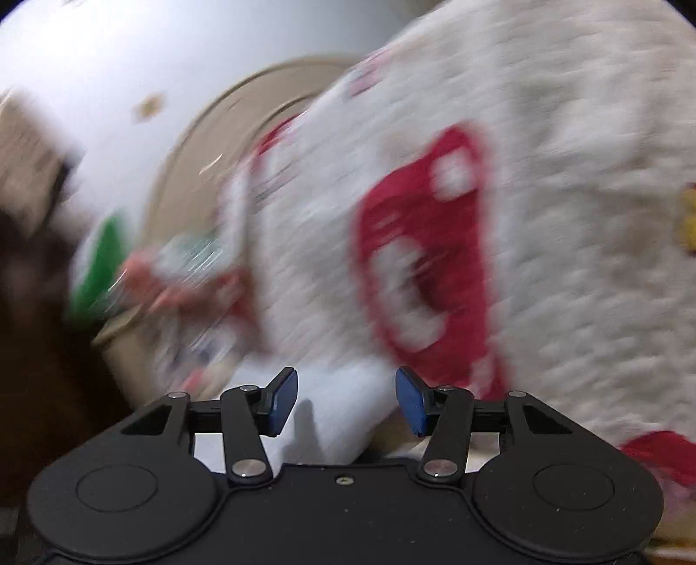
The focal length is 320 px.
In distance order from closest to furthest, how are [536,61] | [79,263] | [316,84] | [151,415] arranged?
1. [151,415]
2. [536,61]
3. [79,263]
4. [316,84]

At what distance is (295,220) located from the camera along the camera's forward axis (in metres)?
0.396

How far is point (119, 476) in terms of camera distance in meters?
0.045

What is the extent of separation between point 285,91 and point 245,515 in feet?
4.233

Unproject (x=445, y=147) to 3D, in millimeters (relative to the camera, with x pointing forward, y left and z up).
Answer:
(198, -70, 108)

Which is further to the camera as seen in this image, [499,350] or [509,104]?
[499,350]

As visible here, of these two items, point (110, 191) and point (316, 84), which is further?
point (316, 84)

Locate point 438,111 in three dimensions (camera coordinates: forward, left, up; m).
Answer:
(0.194, -0.067, 0.136)

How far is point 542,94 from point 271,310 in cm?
44.3

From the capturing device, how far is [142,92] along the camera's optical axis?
0.795 meters

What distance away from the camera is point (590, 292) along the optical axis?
0.501 feet

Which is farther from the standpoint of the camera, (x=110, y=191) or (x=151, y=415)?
(x=110, y=191)

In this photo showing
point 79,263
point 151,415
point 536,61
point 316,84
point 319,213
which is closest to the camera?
point 151,415

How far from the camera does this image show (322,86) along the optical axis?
1093 millimetres

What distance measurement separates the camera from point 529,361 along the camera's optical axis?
189 mm

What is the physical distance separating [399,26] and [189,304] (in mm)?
2030

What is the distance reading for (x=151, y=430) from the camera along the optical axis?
0.242 ft

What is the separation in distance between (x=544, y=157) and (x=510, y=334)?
4.48 inches

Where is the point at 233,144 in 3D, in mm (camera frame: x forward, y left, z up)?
(937, 363, 525)

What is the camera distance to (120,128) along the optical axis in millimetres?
773

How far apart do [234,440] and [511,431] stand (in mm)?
68

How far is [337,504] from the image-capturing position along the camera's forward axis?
49 mm

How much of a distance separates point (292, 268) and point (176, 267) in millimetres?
335
